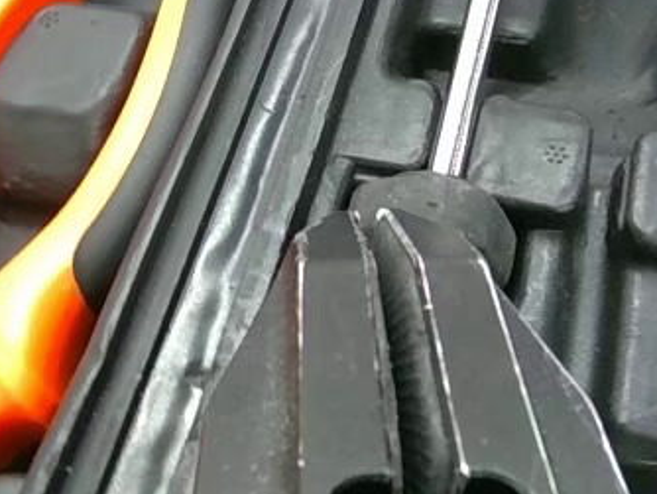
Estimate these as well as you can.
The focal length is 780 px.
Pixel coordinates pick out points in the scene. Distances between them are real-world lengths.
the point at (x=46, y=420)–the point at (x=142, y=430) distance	0.6 inches
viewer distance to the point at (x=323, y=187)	4.4 inches
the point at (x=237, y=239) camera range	4.1 inches
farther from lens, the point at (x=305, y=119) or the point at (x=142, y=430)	the point at (x=305, y=119)
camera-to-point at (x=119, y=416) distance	3.6 inches
